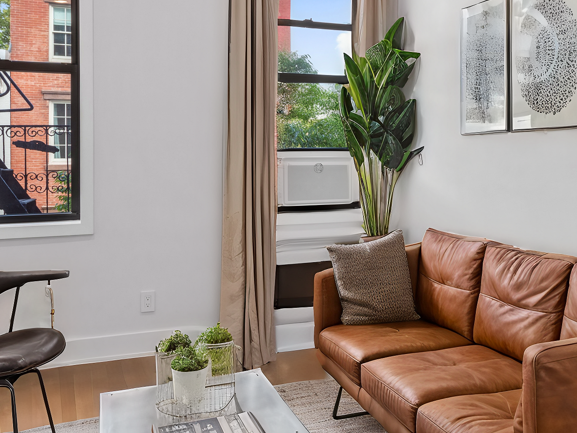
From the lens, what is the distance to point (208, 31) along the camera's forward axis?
429cm

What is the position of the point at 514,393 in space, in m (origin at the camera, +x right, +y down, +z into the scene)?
(0.82, 0.64, 2.31)

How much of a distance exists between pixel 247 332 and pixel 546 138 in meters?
2.28

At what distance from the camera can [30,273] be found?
10.9 feet

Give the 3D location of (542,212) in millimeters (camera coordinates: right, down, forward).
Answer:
(1215, -14, 2966)

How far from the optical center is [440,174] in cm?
400

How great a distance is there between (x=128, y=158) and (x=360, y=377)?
7.17 ft

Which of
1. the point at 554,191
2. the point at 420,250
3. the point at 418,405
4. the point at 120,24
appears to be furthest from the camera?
the point at 120,24

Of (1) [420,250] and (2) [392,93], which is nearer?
(1) [420,250]

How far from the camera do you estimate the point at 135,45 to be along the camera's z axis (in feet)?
13.8

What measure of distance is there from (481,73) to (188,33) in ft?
6.28

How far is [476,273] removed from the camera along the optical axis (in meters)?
3.06

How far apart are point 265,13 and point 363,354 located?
7.90ft

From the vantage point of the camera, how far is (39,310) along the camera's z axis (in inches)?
166

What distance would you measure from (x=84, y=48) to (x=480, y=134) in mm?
2413

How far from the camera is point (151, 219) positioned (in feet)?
14.2

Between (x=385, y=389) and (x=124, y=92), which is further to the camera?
(x=124, y=92)

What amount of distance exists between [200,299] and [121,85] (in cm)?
143

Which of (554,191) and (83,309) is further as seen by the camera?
(83,309)

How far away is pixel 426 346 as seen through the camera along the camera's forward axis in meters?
2.91

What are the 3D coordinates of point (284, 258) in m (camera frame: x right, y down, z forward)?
(0.00, 0.28, 4.54)

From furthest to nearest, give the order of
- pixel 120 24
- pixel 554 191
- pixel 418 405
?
1. pixel 120 24
2. pixel 554 191
3. pixel 418 405

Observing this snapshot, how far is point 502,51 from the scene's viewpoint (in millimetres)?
3256
